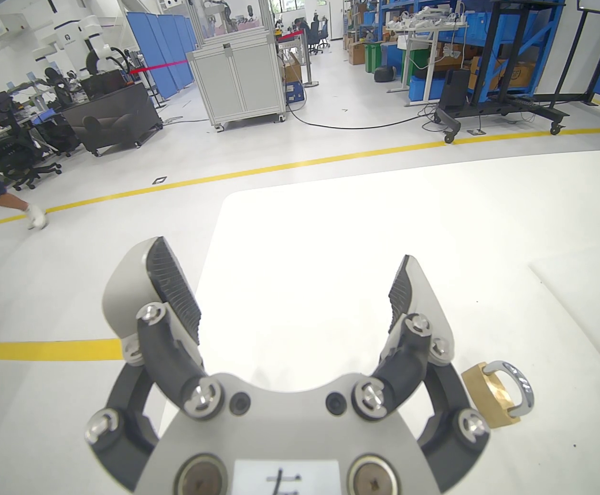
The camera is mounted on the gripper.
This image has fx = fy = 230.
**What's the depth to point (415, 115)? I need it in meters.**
2.41 m.

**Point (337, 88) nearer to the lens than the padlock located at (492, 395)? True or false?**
False.

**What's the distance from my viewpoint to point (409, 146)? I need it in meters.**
1.95 m.

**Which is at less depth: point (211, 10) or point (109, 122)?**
Point (211, 10).

